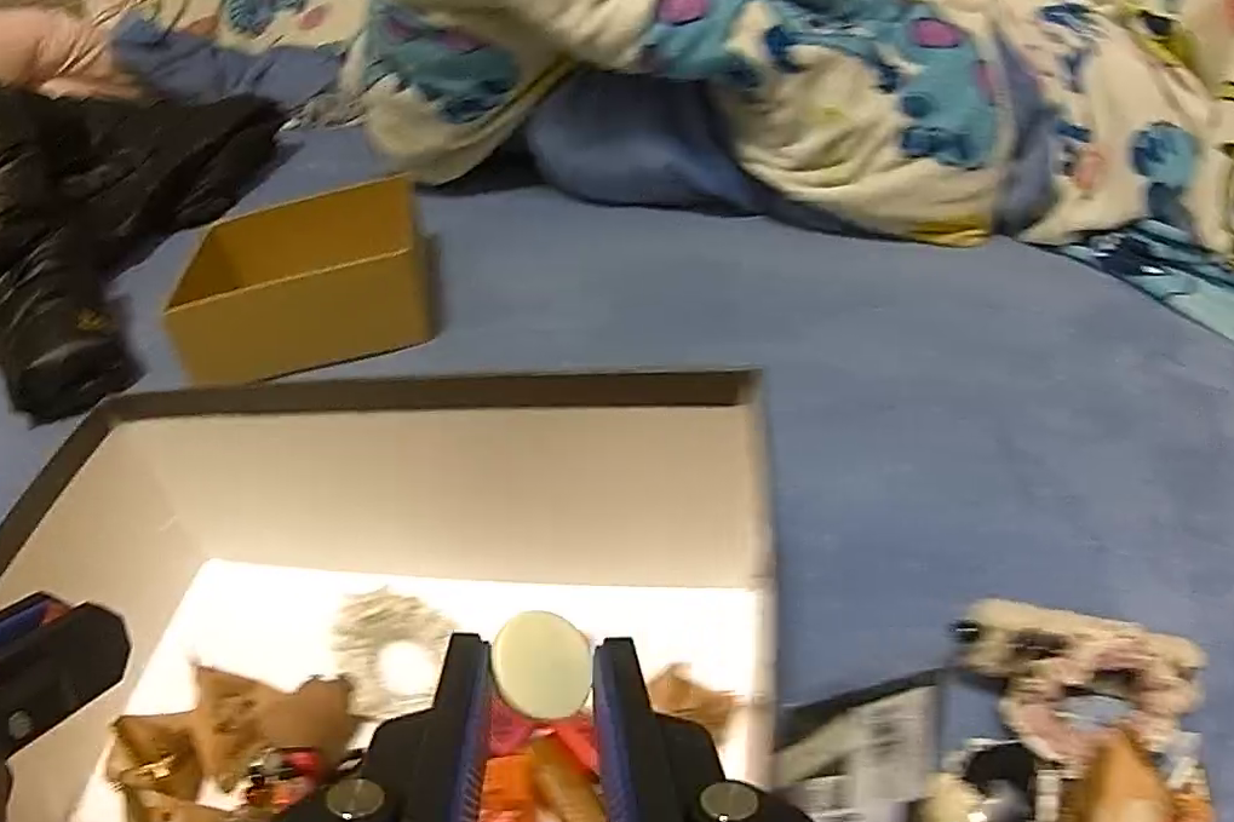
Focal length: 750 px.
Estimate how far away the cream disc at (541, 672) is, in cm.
12.7
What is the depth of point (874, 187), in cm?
52.4
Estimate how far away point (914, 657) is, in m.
0.282
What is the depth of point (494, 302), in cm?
58.0
